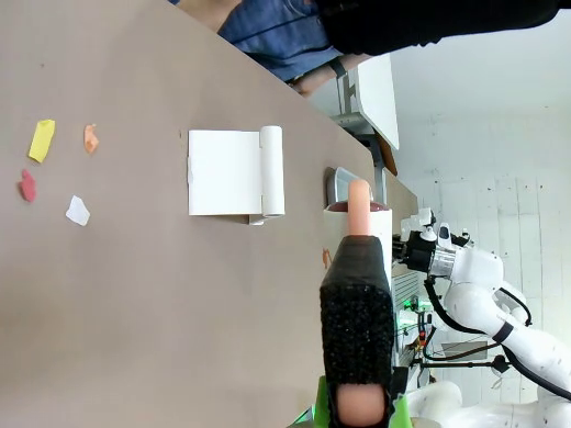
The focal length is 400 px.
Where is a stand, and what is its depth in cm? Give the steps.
Location: (226, 172)
Endpoints: (188, 174), (283, 174)
Apparent size = 283 - 188 = 95 px
True size ≈ 11.2 cm
Distance = focal length × true size / apparent size = 400 × 11.2 / 95 = 47.2 cm
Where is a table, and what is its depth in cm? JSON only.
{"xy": [109, 328], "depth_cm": 32.4}
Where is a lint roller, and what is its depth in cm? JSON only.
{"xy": [359, 319], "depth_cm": 9.1}
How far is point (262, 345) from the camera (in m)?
0.58
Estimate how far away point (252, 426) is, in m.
0.53
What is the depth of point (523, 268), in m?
3.62
